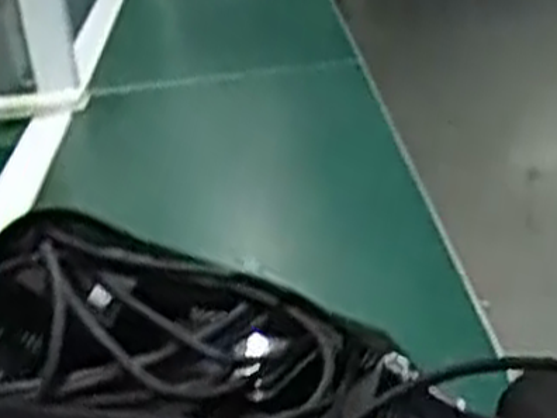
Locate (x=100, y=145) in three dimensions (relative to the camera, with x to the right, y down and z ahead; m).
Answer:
(-0.219, -0.078, 1.388)

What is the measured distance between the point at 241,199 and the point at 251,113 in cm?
19.5

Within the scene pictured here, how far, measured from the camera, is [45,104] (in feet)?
3.89

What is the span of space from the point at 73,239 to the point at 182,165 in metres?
0.95

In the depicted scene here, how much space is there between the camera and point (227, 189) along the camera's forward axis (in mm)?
1462

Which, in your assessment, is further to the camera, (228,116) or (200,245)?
(200,245)

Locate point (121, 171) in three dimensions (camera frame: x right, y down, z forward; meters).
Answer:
(-0.203, -0.049, 1.464)

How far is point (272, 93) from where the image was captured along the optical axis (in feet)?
4.09

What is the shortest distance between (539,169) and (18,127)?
1533 mm

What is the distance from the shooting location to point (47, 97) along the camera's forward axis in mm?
1177

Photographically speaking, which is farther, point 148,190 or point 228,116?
point 148,190

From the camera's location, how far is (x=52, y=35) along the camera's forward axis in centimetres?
117.7

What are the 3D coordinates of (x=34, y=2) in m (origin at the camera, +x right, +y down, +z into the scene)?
(-0.251, -0.213, 1.168)

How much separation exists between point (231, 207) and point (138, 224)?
15.0cm

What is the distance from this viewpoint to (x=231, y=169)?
1424 mm

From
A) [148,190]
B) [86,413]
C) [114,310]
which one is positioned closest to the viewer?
[86,413]

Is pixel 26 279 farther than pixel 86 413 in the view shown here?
Yes

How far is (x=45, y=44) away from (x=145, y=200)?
0.37 meters

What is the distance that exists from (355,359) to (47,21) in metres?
0.76

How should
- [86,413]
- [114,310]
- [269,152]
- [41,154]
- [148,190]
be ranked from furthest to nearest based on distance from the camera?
[148,190]
[269,152]
[41,154]
[114,310]
[86,413]

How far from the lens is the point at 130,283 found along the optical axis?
48.5 cm

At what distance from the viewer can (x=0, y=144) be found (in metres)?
1.18

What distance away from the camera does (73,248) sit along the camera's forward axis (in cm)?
48.8
